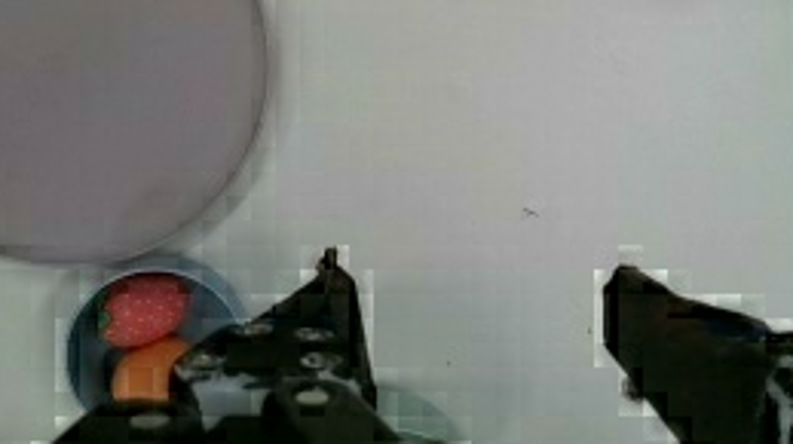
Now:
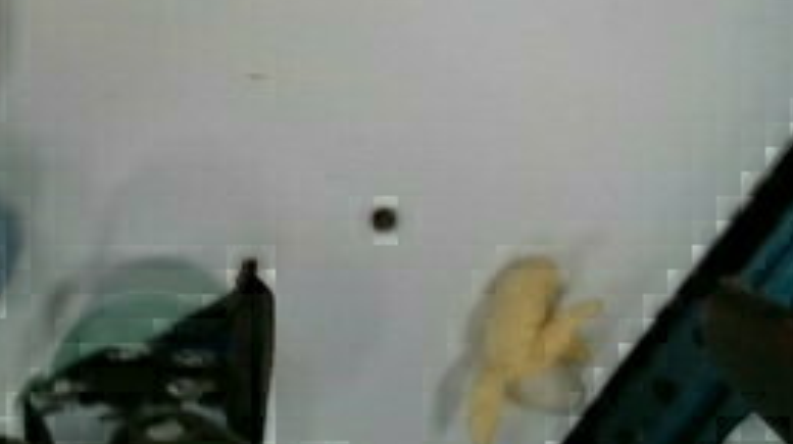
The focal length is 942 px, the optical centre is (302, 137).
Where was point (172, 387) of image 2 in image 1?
on the gripper
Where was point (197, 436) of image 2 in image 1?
on the gripper
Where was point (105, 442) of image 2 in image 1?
on the gripper
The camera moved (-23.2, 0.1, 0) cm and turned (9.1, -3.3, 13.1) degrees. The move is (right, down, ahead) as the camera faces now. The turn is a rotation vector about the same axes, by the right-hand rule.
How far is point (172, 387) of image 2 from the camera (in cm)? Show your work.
Match in image 1: it moves with the camera, so can't triangulate
Depth by eye ≈ 11.9 cm
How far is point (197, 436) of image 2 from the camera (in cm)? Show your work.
Match in image 1: it moves with the camera, so can't triangulate
Depth by eye ≈ 10.1 cm
